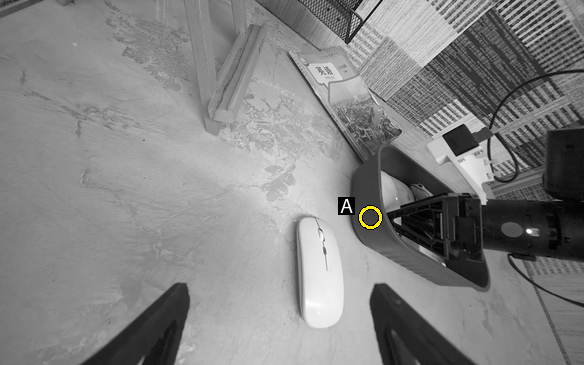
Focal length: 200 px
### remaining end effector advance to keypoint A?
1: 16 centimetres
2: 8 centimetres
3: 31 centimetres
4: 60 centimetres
1

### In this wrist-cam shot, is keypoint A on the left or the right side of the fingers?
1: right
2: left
1

